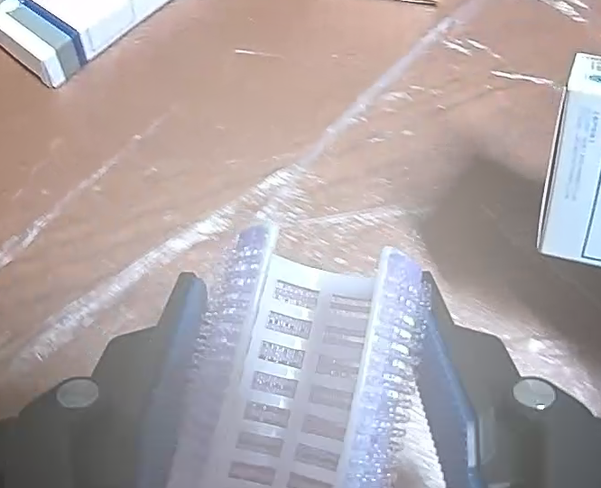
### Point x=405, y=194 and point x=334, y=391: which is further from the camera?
point x=405, y=194

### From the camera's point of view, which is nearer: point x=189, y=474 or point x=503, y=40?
point x=189, y=474

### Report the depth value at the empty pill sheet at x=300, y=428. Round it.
9 cm

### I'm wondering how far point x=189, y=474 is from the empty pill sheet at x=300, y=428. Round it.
2 cm

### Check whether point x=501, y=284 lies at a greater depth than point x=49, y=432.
yes

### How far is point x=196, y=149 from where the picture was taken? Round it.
19 cm

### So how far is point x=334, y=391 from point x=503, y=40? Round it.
21 cm

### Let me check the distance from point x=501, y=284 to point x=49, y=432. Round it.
15 cm

